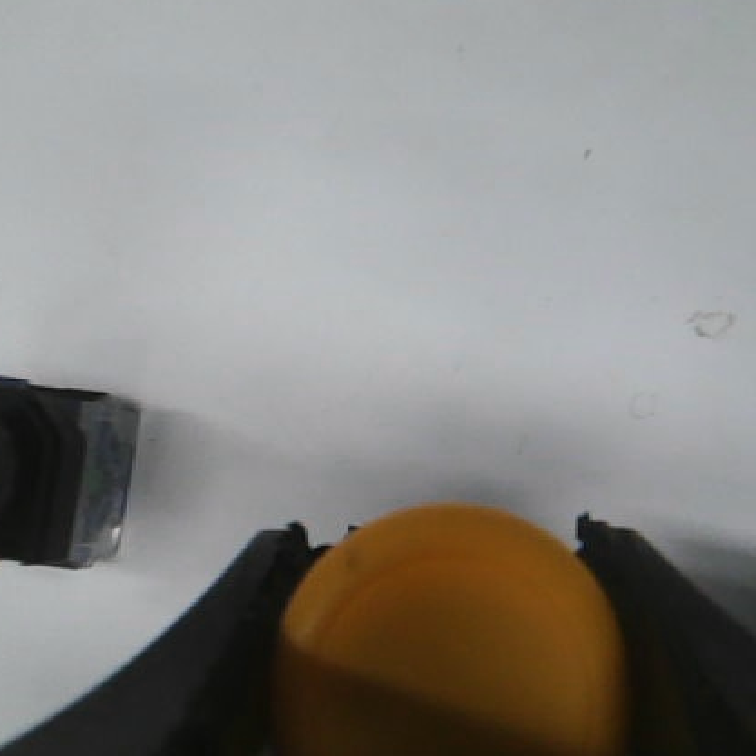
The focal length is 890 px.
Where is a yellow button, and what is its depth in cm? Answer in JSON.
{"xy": [450, 715], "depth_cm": 9.5}
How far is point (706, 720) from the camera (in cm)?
8.3
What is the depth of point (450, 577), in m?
0.099
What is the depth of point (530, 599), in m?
0.099
